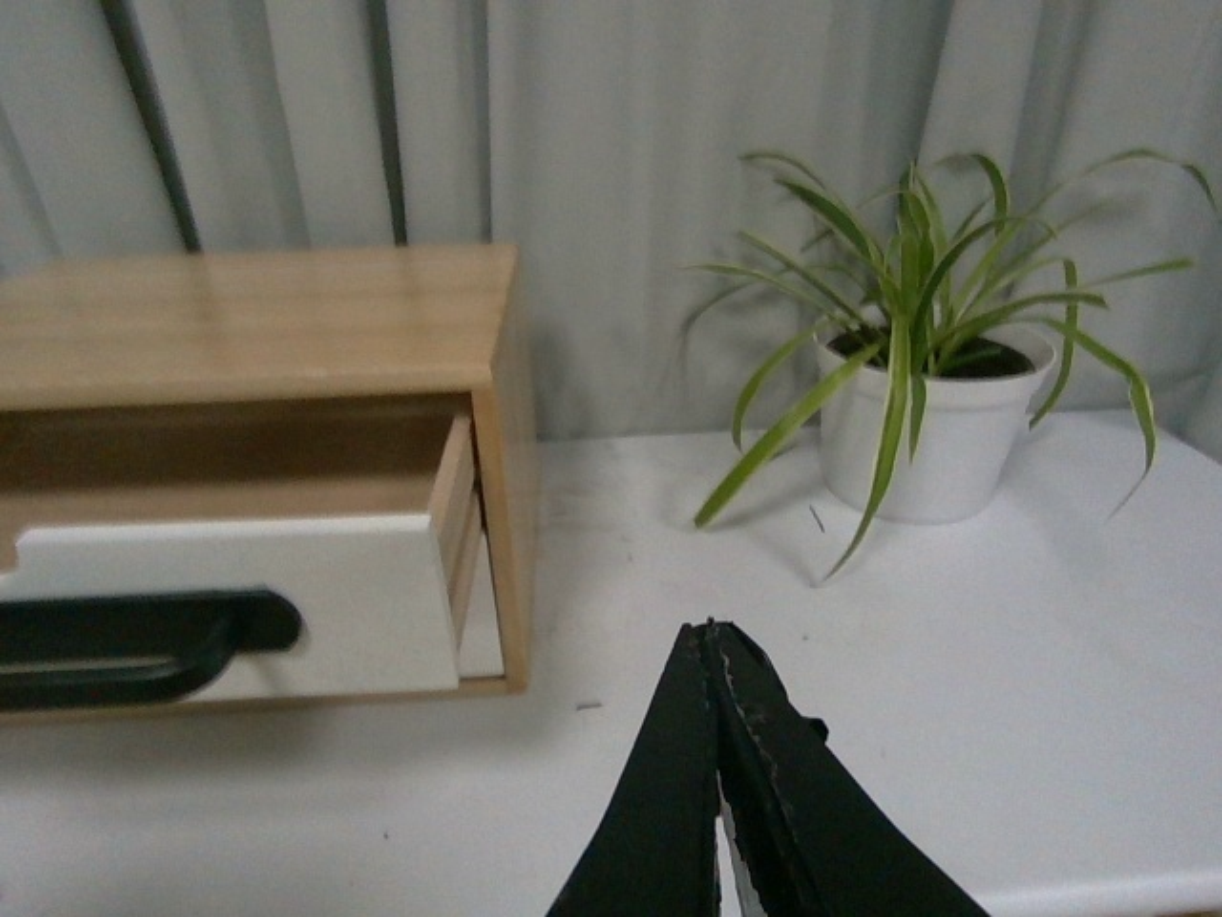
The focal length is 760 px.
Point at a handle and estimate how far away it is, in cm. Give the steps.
Pixel: (134, 646)
Edges: (148, 595), (153, 704)
Apparent size = sqrt((153 - 148)^2 + (704 - 595)^2) = 109 px
Actual size: about 3.9 cm
Distance = focal length * actual size / apparent size = 760 * 3.9 / 109 = 27.2 cm
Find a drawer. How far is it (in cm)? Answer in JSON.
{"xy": [354, 593], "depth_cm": 27.1}
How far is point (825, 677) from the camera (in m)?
0.466
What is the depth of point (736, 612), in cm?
52.1
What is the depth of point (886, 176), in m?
0.640
